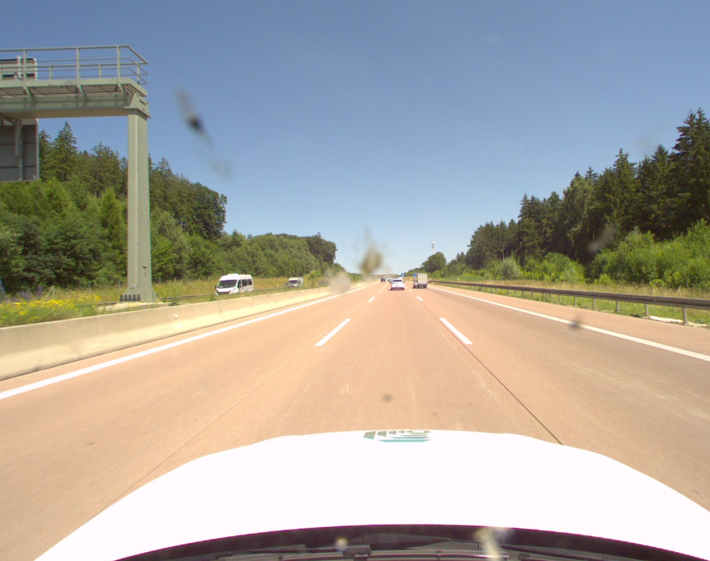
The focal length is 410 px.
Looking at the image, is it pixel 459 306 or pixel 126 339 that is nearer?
pixel 126 339

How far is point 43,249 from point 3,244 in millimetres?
8546

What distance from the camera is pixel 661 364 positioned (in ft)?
21.0

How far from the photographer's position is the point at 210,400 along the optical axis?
214 inches

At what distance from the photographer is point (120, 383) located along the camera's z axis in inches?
262

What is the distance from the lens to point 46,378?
724cm

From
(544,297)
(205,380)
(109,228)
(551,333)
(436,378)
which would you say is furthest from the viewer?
(109,228)

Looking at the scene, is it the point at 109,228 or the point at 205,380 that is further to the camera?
the point at 109,228

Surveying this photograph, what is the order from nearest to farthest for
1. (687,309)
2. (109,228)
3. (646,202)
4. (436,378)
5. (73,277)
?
(436,378) → (687,309) → (73,277) → (109,228) → (646,202)

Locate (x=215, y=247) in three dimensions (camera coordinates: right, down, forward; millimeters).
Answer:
(-26249, -6196, 81734)

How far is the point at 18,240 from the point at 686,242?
70.0 meters

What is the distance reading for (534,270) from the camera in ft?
232

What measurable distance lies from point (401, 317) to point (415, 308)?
453cm

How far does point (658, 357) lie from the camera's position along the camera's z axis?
6.94 meters

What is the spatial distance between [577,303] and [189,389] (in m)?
19.4

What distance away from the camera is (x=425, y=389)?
18.3 feet

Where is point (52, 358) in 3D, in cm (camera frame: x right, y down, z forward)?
(-560, 143, 829)

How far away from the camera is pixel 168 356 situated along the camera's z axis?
8.84m

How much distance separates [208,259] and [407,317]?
2740 inches

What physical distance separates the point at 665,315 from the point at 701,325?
3.14m

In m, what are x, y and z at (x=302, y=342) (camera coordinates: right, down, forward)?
(-1.21, 1.48, 10.19)

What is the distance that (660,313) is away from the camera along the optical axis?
14579mm

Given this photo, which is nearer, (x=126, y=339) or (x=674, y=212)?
(x=126, y=339)
